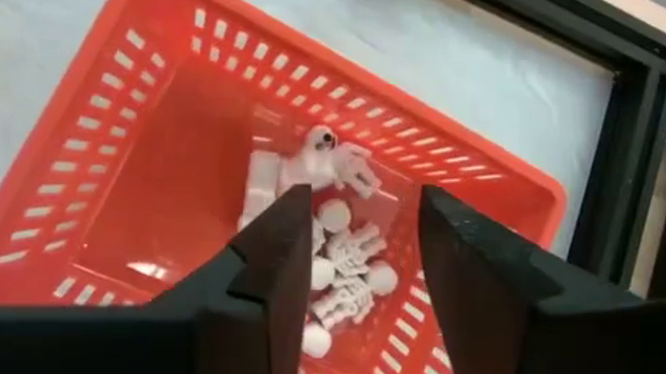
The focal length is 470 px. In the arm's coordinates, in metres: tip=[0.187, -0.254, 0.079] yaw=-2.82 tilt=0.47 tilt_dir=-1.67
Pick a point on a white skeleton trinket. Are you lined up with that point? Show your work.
White skeleton trinket: pixel (332, 159)
Going straight down, the gripper lands at: (322, 196)
Offset right in the picture ~ 0.003 m
Offset up in the picture ~ 0.014 m
Picture right, in the arm's axes = (cos(yaw), sin(yaw)) = (cos(-2.82), sin(-2.82)) = (-0.949, -0.316)
Picture up, in the arm's axes = (-sin(yaw), cos(yaw)) = (0.316, -0.949)
Move = offset right * picture right + offset up * picture up = 0.003 * (-0.949, -0.316) + 0.014 * (0.316, -0.949) = (0.002, -0.014) m
Target = tip + move = (0.187, -0.254) + (0.002, -0.014) = (0.189, -0.268) m
Length of the move = sqrt(0.002**2 + (-0.014)**2) = 0.014 m
Lined up (within 0.02 m)? 0.014 < 0.02, so yes
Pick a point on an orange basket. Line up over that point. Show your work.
Orange basket: pixel (163, 150)
Going straight down, the gripper lands at: (322, 196)
Offset right in the picture ~ -0.059 m
Offset up in the picture ~ 0.016 m
Picture right, in the arm's axes = (cos(yaw), sin(yaw)) = (cos(-2.82), sin(-2.82)) = (-0.949, -0.316)
Picture up, in the arm's axes = (-sin(yaw), cos(yaw)) = (0.316, -0.949)
Move = offset right * picture right + offset up * picture up = -0.059 * (-0.949, -0.316) + 0.016 * (0.316, -0.949) = (0.061, 0.003) m
Target = tip + move = (0.187, -0.254) + (0.061, 0.003) = (0.248, -0.251) m
Length of the move = sqrt(0.061**2 + 0.003**2) = 0.061 m
Lined up already (within 0.02 m)? 0.061 >= 0.02, so no
